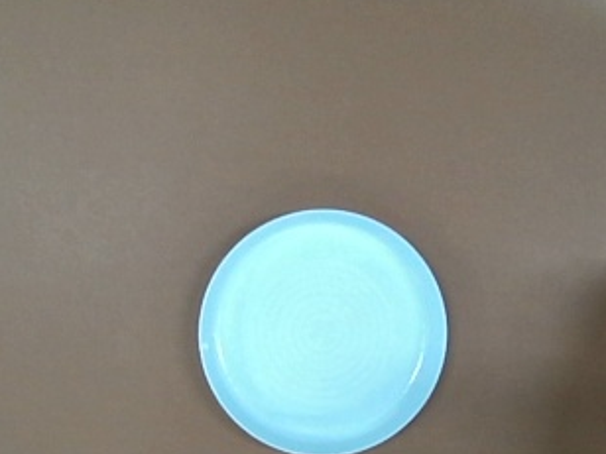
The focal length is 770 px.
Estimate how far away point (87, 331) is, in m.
0.575
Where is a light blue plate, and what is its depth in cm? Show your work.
Position in the image: (323, 323)
Edges: (199, 334), (445, 334)
Apparent size = 445 − 199 = 246 px
Real size ≈ 18.6 cm
Depth = focal length × real size / apparent size = 770 × 18.6 / 246 = 58.2 cm
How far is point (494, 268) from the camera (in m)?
0.598
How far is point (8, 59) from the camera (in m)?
0.564
